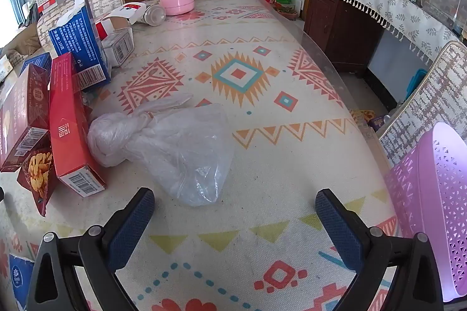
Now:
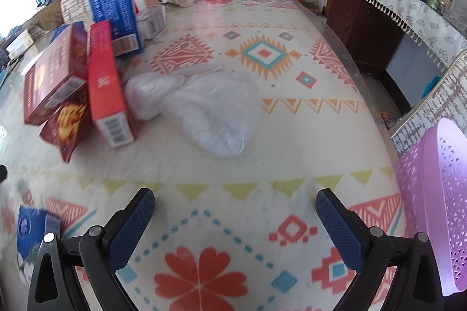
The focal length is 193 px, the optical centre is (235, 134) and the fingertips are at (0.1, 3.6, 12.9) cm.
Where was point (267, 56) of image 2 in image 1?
[241, 77]
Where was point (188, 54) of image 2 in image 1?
[156, 82]
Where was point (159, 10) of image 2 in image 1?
[126, 33]
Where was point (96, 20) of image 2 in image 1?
[58, 52]
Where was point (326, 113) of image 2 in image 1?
[311, 139]
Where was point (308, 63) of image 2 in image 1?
[287, 80]
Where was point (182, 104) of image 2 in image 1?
[146, 150]
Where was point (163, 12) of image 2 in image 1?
[131, 35]
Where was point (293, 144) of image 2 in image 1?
[274, 182]
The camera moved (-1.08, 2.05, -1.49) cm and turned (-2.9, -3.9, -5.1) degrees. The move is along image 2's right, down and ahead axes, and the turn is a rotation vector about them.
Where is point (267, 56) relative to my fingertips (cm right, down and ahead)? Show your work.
Match in image 1: (241, 77)
Lens distortion: too large to triangulate
Depth by eye ≈ 19.8 cm
Right of the camera ≈ 3.5 cm
Down from the camera ≈ -8.6 cm
Offset = (right, down, depth) - fingertips = (3.5, -8.6, 19.8) - (0.1, 3.6, 12.9) = (3.4, -12.2, 6.9) cm
Between the fingers? no
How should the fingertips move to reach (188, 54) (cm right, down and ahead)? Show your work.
Match in image 1: (156, 82)
Lens distortion: too large to triangulate
Depth by eye ≈ 20.3 cm
Right of the camera ≈ -5.4 cm
Down from the camera ≈ -9.2 cm
Offset = (right, down, depth) - fingertips = (-5.4, -9.2, 20.3) - (0.1, 3.6, 12.9) = (-5.5, -12.8, 7.4) cm
Between the fingers? no
